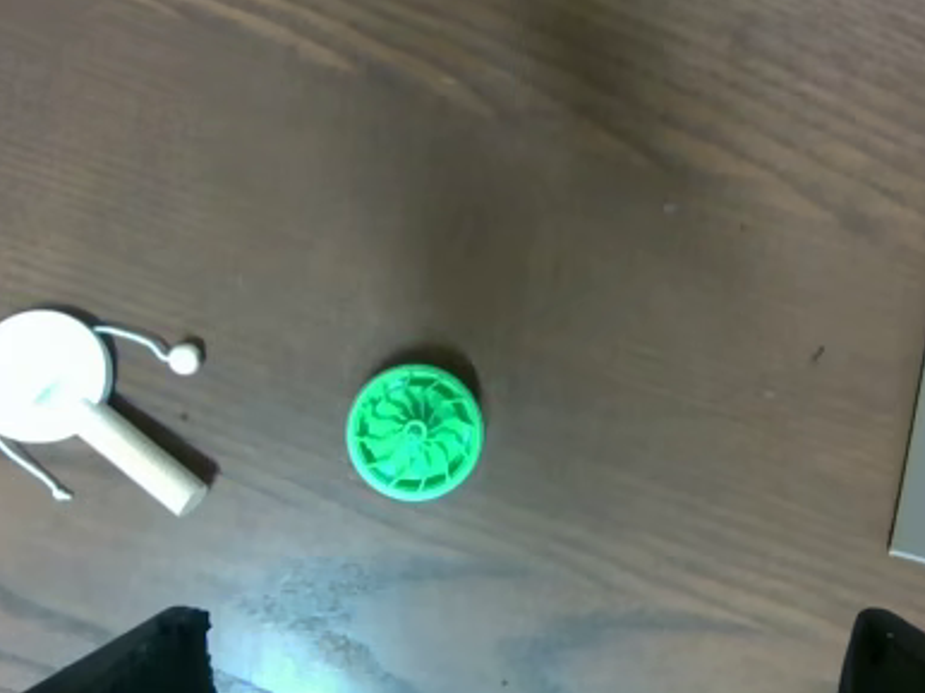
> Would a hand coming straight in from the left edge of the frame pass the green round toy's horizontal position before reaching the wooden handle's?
No.
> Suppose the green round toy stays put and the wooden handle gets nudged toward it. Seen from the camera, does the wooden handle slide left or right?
Right.
